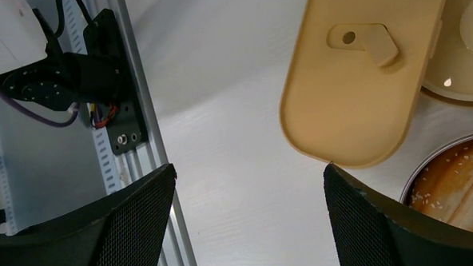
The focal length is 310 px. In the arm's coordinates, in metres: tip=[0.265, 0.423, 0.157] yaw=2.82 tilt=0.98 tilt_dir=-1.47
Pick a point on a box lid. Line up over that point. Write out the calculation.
Box lid: at (371, 24)
Going straight down, the gripper lands at: (321, 151)
Gap right in the picture ≈ 0.034 m
Gap up in the picture ≈ 0.093 m
Picture right, in the arm's axes = (cos(yaw), sin(yaw)) = (cos(2.82), sin(2.82)) = (-0.949, 0.316)
Picture up, in the arm's axes = (-sin(yaw), cos(yaw)) = (-0.316, -0.949)
Move = gap right · picture right + gap up · picture up = 0.034 · (-0.949, 0.316) + 0.093 · (-0.316, -0.949) = (-0.062, -0.078) m
New position = tip + move = (0.265, 0.423) + (-0.062, -0.078) = (0.203, 0.345) m
Distance to move = √((-0.062)² + (-0.078)²) = 0.100 m
Lined up already (within 0.02 m)? 0.100 ≥ 0.02, so no
